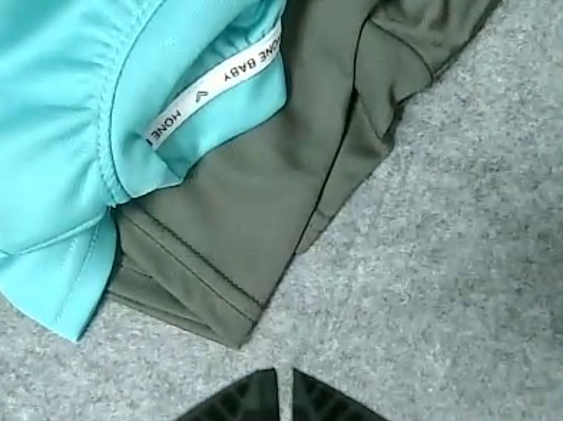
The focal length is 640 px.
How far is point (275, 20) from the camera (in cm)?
22.5
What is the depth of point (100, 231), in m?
0.24
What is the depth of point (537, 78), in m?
0.24
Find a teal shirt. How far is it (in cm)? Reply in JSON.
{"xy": [75, 43], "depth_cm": 21.1}
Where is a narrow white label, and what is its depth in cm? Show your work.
Pixel: (255, 57)
Edge pixels: (144, 138), (280, 37)
Size in the image = √((280 − 144)² + (138 − 37)²) = 169 px
Actual size ≈ 6.0 cm
Distance = focal length × actual size / size in the image = 640 × 6.0 / 169 = 22.7 cm
